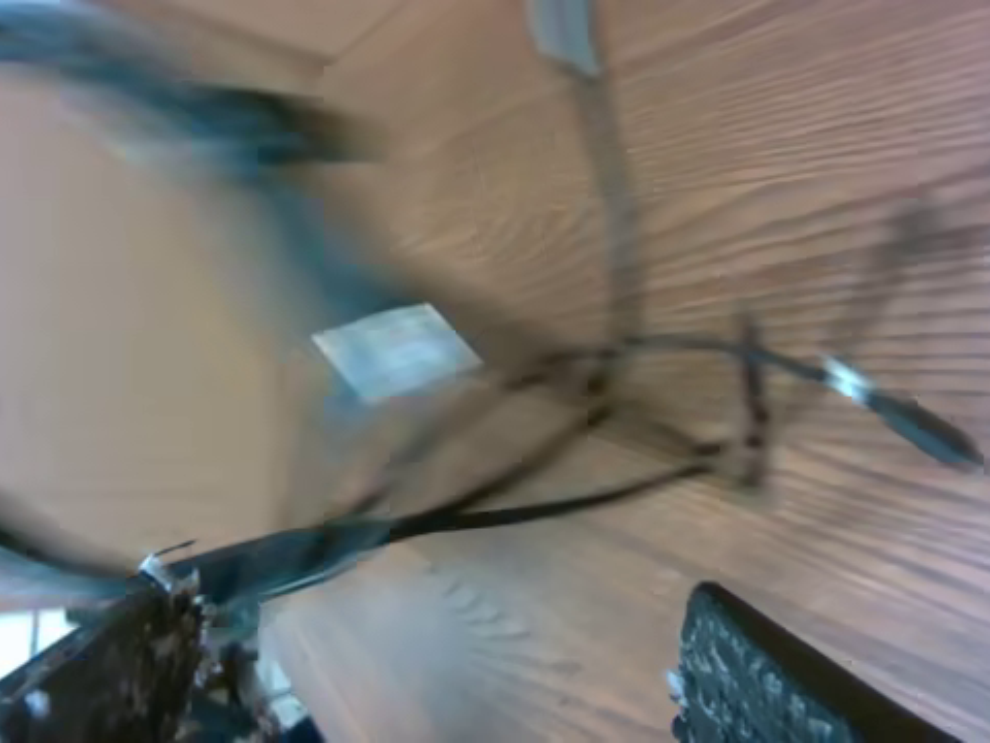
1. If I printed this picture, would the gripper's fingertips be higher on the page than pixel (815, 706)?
Yes.
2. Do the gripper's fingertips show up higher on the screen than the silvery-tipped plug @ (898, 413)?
No.
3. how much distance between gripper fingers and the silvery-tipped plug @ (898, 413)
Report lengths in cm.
It measures 24.3 centimeters.
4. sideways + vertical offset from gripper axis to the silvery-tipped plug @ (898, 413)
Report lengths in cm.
Move the gripper 17.5 centimeters right and 5.4 centimeters down.
